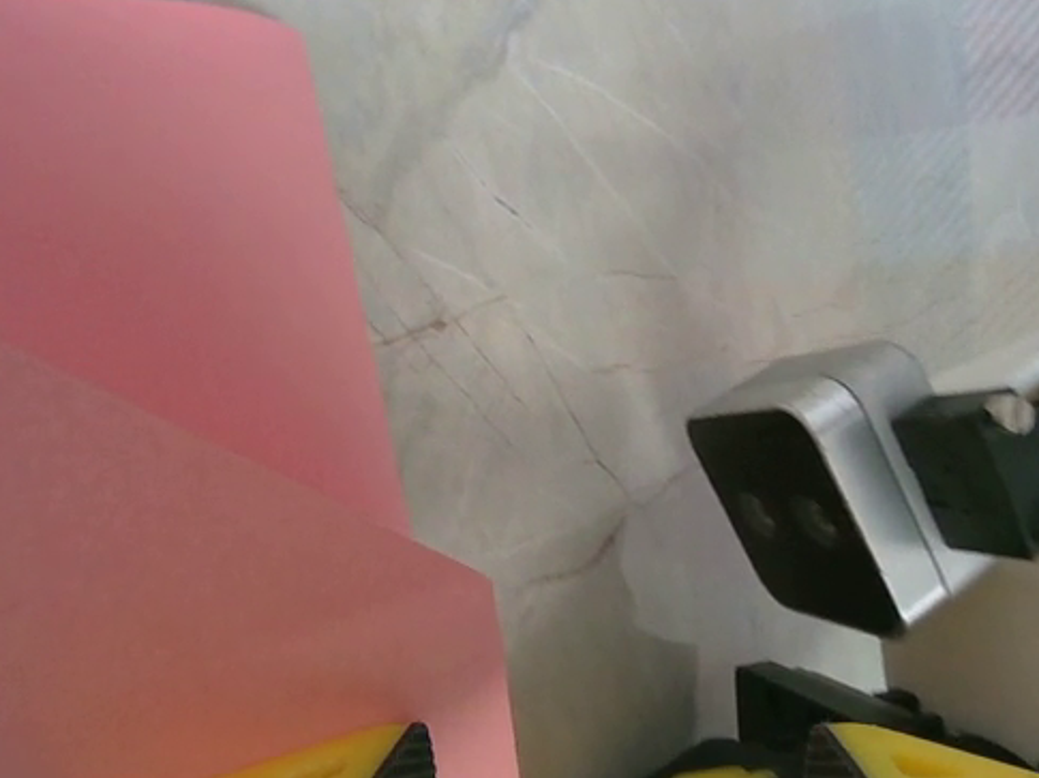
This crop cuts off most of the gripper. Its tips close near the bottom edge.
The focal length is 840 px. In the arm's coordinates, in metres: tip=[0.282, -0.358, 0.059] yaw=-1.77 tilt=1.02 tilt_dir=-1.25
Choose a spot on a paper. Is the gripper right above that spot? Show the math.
Paper: at (155, 470)
Going straight down, the gripper lands at: (471, 729)
Offset right in the picture ≈ -0.039 m
Offset up in the picture ≈ 0.034 m
Picture right, in the arm's axes = (cos(yaw), sin(yaw)) = (cos(-1.77), sin(-1.77)) = (-0.198, -0.980)
Picture up, in the arm's axes = (-sin(yaw), cos(yaw)) = (0.980, -0.198)
Move = offset right · picture right + offset up · picture up = -0.039 · (-0.198, -0.980) + 0.034 · (0.980, -0.198) = (0.041, 0.031) m
Goal = tip + move = (0.282, -0.358) + (0.041, 0.031) = (0.323, -0.327) m
Distance to move = √(0.041² + 0.031²) = 0.051 m
Lined up (within 0.02 m)? 0.051 ≥ 0.02, so no
